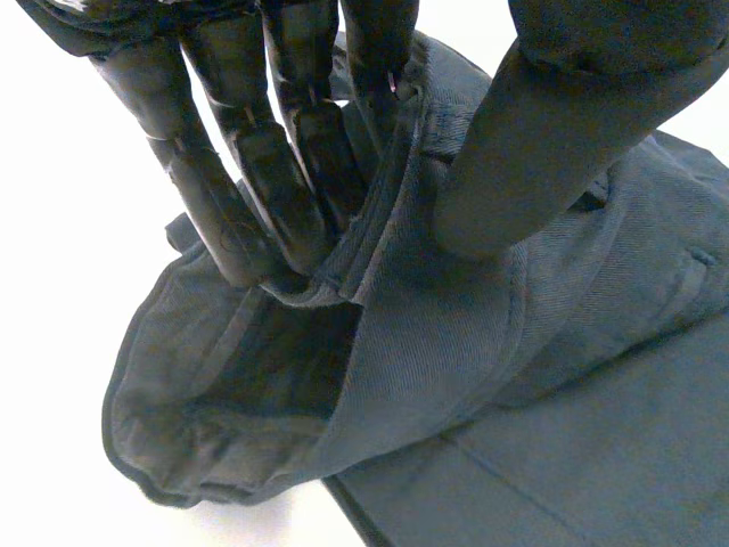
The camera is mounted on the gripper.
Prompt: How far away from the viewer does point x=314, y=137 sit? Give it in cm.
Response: 13

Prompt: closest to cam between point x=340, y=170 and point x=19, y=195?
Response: point x=340, y=170

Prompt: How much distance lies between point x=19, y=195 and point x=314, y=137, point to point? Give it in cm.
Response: 34

